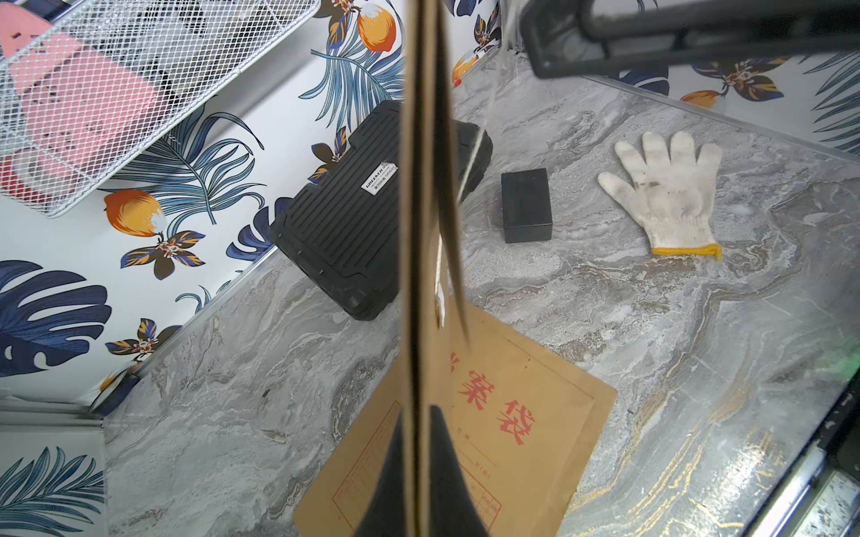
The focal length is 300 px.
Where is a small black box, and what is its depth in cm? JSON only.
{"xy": [526, 211], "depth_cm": 45.4}
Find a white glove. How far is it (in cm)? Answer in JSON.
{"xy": [670, 202], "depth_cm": 43.0}
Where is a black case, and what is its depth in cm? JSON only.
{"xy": [333, 232], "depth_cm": 50.0}
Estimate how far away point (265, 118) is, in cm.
51.4
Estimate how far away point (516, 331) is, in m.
0.42
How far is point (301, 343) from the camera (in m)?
0.51
